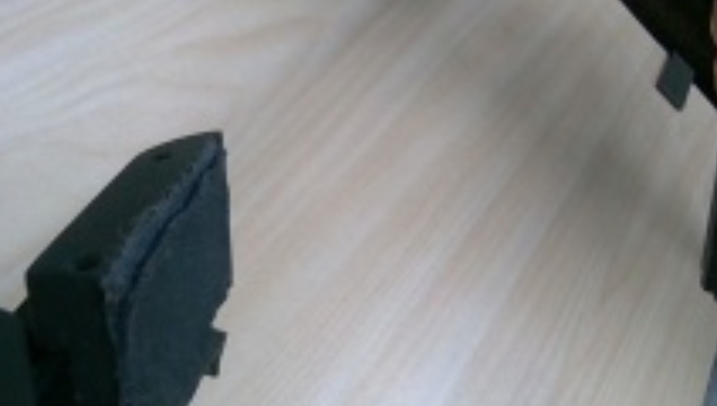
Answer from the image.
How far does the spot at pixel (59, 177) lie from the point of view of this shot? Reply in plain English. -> The camera sees the spot at pixel (59, 177) at a depth of 0.218 m.
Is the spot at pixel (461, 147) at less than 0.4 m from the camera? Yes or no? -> yes
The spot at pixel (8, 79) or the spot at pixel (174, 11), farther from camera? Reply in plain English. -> Comparing how far the spot at pixel (8, 79) and the spot at pixel (174, 11) are from the camera, the farther is the spot at pixel (174, 11).
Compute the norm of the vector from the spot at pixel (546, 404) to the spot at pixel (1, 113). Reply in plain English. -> The actual distance between the spot at pixel (546, 404) and the spot at pixel (1, 113) is close to 0.209 m.
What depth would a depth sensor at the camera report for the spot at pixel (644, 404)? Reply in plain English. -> From the lens, the spot at pixel (644, 404) is about 0.304 m away.
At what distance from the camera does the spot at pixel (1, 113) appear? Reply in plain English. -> The depth at the spot at pixel (1, 113) is 0.216 m.
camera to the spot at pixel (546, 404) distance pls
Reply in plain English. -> The spot at pixel (546, 404) appears at a camera distance of 0.277 m.
